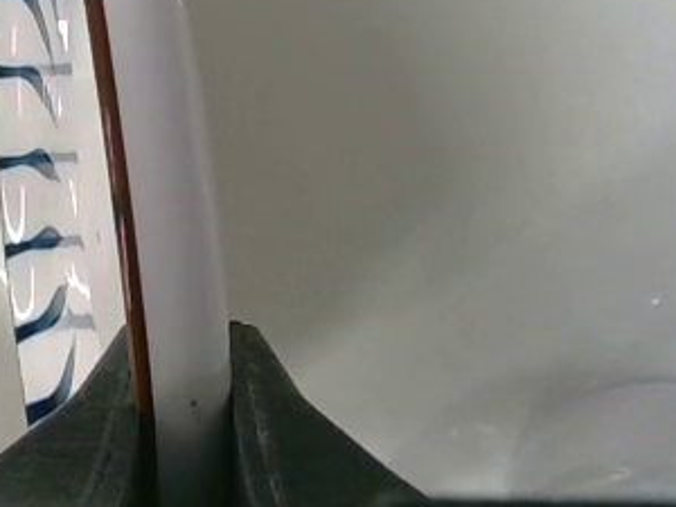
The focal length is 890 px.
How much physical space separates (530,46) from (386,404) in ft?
0.34

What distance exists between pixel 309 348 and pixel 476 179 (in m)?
0.07

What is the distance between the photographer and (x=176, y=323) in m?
0.10

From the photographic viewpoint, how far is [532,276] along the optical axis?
0.741ft

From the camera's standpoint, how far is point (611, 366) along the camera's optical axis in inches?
8.85

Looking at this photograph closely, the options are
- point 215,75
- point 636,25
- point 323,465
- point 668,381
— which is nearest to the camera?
point 323,465

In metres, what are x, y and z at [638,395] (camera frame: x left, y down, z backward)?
(-0.071, 0.034, -0.224)

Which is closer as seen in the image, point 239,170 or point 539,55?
point 539,55

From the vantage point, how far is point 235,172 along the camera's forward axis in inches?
9.78

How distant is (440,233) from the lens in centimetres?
23.1

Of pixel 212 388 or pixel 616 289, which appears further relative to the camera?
pixel 616 289

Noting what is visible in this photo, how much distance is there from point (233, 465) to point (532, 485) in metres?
0.15

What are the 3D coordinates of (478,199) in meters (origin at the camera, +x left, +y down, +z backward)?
(-0.034, -0.013, -0.225)

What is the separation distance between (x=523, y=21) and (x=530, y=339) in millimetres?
78

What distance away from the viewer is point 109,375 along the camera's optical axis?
0.11 meters

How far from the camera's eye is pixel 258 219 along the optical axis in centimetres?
25.0

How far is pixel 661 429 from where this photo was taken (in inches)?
8.81

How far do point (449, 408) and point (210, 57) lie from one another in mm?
115

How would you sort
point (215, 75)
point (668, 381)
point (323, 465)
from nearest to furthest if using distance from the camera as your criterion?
point (323, 465), point (668, 381), point (215, 75)

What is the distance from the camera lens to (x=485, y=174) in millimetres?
223

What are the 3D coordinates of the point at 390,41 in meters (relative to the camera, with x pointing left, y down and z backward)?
(-0.013, -0.052, -0.221)

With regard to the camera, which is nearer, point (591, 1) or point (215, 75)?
point (591, 1)

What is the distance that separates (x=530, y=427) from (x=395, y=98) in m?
0.09
